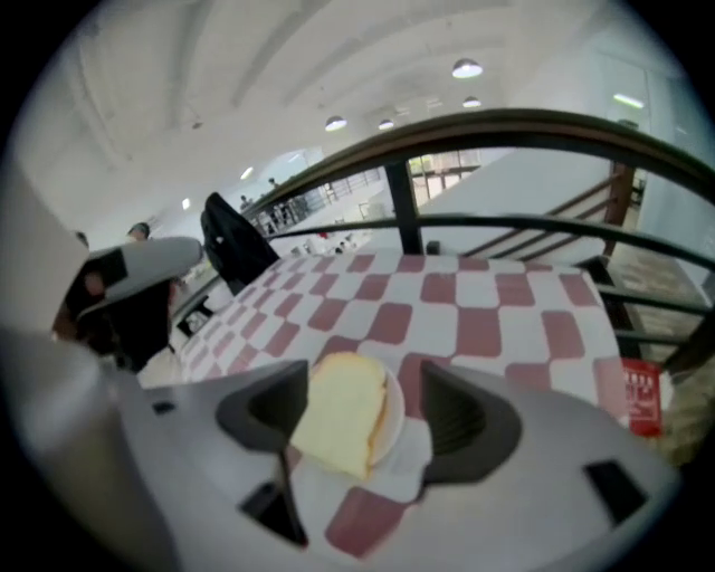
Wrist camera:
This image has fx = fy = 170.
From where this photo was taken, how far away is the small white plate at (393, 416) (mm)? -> 157 mm.
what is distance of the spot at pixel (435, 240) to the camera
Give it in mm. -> 1935 mm.
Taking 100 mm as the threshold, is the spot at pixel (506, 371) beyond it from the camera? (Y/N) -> Y.
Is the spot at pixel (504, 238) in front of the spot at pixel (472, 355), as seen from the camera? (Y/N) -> N.
